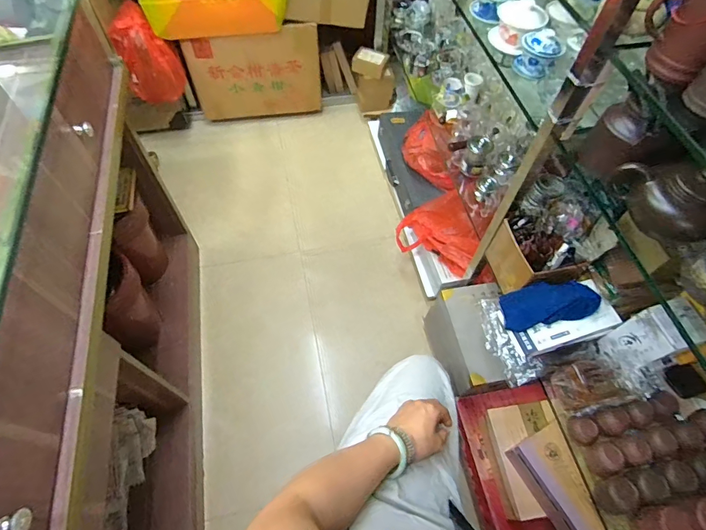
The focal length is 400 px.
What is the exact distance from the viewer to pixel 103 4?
1.42 metres

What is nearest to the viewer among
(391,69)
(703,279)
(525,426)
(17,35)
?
(703,279)

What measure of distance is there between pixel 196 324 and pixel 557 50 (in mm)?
1241

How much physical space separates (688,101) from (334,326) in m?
1.07

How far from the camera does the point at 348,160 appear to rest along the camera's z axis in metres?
1.75

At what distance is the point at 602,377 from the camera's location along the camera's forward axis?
2.435ft

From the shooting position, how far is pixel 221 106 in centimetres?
170.7

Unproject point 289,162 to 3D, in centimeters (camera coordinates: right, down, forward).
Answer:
(-27.3, -44.2, 175.3)

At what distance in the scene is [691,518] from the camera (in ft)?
2.26

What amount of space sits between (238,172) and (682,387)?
162.2cm

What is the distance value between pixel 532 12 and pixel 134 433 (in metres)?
1.31

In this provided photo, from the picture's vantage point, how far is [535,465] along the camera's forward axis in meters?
0.83

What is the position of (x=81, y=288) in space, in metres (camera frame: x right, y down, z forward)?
(-0.402, 0.034, 0.604)

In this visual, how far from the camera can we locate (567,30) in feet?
2.68

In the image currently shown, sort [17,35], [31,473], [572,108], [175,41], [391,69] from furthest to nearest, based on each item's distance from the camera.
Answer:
[391,69] > [175,41] > [17,35] > [572,108] > [31,473]

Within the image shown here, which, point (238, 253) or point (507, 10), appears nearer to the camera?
point (507, 10)

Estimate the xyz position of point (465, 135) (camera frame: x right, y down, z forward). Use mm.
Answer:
(346, -398, 1234)

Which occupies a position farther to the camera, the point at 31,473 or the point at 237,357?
the point at 237,357

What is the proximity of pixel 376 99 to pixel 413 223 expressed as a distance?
0.72 m

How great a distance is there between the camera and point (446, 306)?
3.582 ft

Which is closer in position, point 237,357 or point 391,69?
point 237,357

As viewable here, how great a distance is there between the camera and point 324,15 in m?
1.51

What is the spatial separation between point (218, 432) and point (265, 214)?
82.1cm
